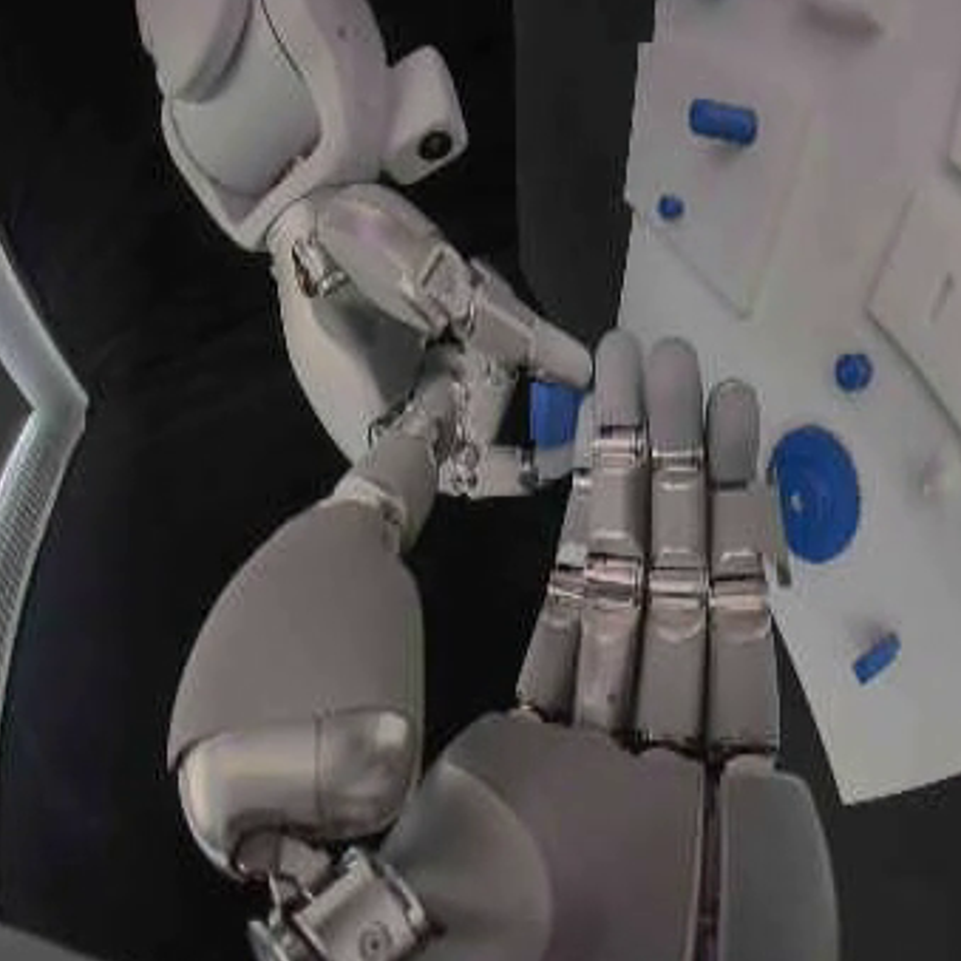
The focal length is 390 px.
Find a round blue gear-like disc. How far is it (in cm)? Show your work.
Position in the image: (812, 494)
Endpoints: (806, 425), (831, 559)
Apparent size = √((831 - 806)² + (559 - 425)²) = 136 px
Actual size ≈ 6.0 cm
Depth = focal length · actual size / apparent size = 390 · 6.0 / 136 = 17.2 cm
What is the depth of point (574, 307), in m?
0.54
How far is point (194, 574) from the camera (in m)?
0.74
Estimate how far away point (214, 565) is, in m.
0.75
